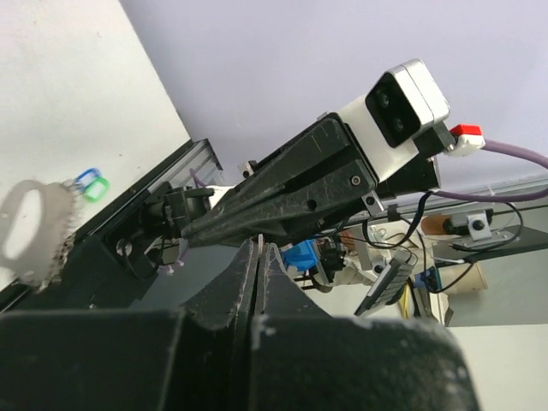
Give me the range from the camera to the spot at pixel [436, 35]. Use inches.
Approximately 23.9 in.
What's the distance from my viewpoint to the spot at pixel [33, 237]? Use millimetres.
Approximately 442 mm.
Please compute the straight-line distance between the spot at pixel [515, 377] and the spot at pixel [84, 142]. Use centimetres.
Approximately 253.1 cm.
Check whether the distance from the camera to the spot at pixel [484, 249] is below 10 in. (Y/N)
N.
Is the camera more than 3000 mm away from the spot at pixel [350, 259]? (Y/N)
N.
